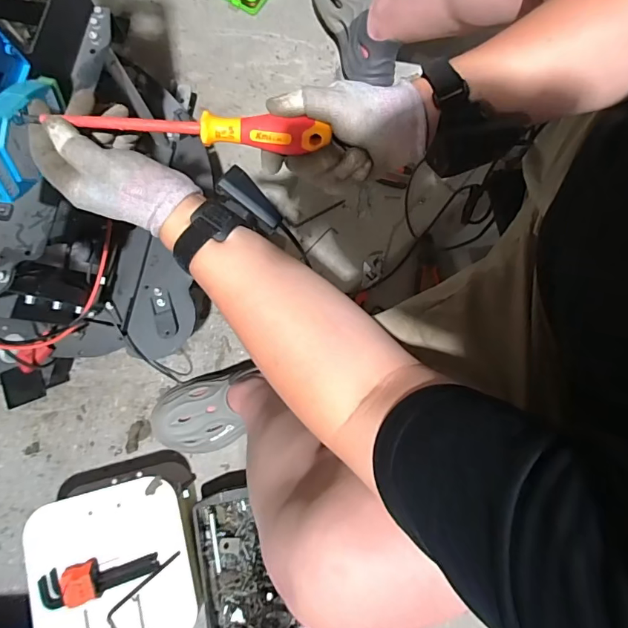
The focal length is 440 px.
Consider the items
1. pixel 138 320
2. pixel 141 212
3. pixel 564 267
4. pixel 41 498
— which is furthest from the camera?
pixel 41 498

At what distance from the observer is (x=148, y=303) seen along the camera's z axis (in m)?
0.69

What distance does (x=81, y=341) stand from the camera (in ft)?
2.25

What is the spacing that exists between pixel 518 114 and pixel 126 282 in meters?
0.59

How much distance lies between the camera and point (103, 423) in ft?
2.73

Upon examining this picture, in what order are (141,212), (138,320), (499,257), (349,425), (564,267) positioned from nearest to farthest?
(349,425) < (141,212) < (564,267) < (499,257) < (138,320)

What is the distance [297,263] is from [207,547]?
60.4cm

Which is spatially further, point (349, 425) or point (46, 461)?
point (46, 461)

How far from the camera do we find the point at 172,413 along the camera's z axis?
77.1 centimetres

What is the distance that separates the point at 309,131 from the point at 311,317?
0.498ft

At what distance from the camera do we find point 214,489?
820 millimetres

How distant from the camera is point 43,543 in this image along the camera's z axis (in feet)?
2.33

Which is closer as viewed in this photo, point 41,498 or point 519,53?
point 519,53

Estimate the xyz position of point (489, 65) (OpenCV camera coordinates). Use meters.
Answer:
(0.140, -0.200, 0.338)

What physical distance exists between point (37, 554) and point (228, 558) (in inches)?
11.54

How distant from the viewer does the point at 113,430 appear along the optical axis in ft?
2.73

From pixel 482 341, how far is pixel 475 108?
202 millimetres

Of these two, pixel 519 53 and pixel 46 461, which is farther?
pixel 46 461

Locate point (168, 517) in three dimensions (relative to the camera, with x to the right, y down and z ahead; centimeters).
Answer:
(-22.9, 31.3, 71.7)

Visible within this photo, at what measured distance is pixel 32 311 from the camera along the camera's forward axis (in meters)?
0.55

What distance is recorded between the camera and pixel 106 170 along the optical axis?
1.111ft

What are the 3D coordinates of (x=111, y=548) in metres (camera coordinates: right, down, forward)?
(-0.315, 0.359, 0.714)

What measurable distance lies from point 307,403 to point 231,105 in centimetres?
77.8
